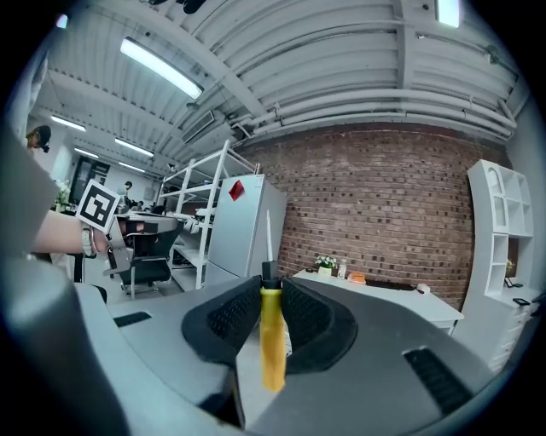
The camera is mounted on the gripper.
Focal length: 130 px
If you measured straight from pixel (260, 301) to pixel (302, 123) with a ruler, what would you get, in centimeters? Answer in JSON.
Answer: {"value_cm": 185.0}
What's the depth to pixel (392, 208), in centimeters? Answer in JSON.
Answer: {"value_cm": 94.5}
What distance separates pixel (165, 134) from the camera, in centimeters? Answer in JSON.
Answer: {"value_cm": 230.6}
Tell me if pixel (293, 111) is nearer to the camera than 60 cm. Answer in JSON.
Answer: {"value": false}
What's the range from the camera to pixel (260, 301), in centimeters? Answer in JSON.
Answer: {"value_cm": 10.3}
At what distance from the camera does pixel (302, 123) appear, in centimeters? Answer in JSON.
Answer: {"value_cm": 141.0}
